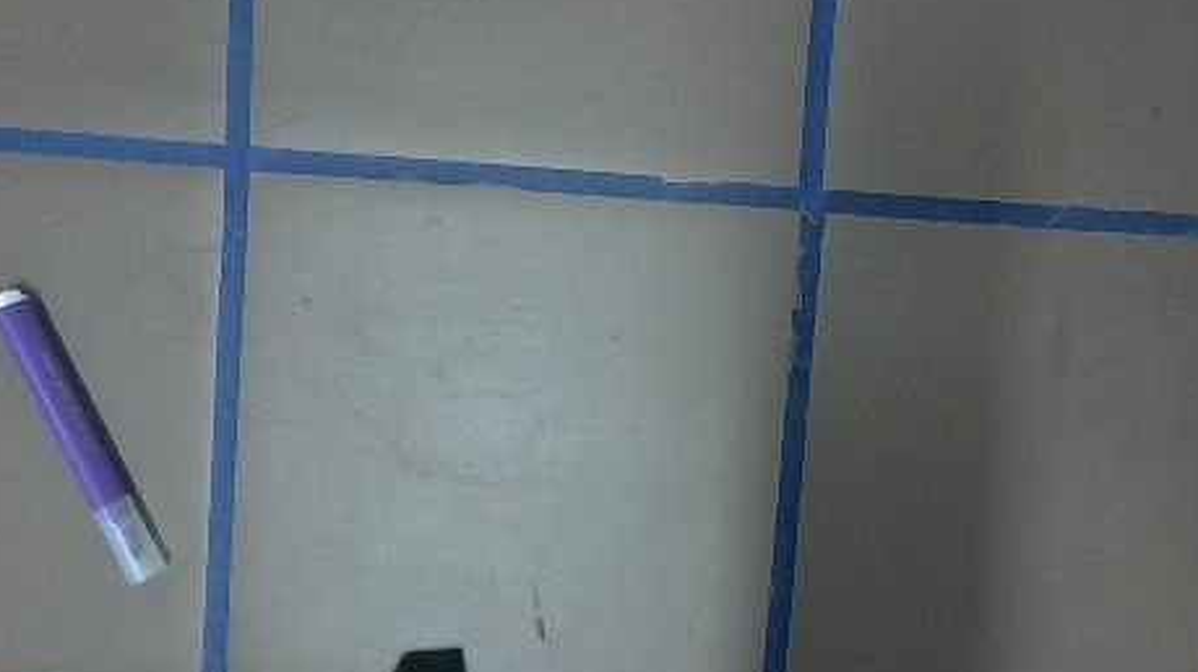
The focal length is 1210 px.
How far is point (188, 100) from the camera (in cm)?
49.9
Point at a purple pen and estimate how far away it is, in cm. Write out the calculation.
Pixel: (32, 342)
Endpoints: (5, 292), (152, 574)
Size in the image = sqrt((152 - 5)^2 + (574 - 292)^2) = 318 px
Real size: about 13.3 cm
Distance = focal length * real size / size in the image = 1210 * 13.3 / 318 = 50.6 cm
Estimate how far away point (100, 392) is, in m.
0.509
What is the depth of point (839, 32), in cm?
50.3
